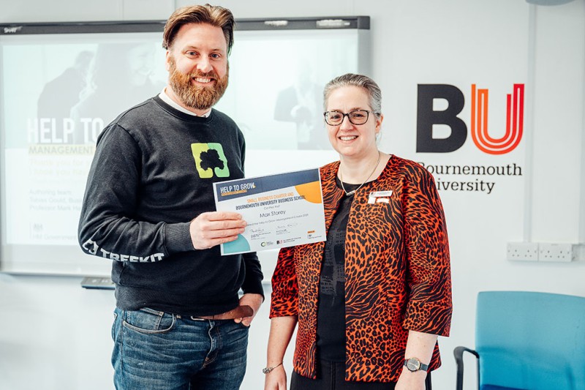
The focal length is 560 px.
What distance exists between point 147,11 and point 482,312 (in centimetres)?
255

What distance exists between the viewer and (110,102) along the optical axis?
11.2 ft

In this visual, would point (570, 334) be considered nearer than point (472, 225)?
Yes

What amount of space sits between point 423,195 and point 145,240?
82cm

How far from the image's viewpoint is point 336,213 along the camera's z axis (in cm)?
174

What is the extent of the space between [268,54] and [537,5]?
1505 millimetres

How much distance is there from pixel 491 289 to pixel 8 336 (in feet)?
9.87

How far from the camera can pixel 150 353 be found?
172 cm

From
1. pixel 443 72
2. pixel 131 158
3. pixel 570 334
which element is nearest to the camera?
pixel 131 158

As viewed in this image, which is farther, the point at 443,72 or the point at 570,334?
the point at 443,72

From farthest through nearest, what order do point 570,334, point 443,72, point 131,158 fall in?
point 443,72 > point 570,334 > point 131,158

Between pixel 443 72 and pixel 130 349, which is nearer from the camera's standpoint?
pixel 130 349

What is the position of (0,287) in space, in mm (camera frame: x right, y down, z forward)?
(-1870, 594, 3607)

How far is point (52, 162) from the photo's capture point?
3.46 meters

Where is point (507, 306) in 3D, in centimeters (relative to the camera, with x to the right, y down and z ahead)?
(105, 54, 274)

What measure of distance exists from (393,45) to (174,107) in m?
1.78

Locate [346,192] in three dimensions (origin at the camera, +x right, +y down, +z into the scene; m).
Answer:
(0.17, -0.01, 1.75)

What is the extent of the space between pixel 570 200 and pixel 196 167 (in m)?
2.27

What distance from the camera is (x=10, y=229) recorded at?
11.6 feet

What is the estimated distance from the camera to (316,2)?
10.6 ft

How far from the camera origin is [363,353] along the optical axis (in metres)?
1.63

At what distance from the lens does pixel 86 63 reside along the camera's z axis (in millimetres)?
3406

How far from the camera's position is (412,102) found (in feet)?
10.5
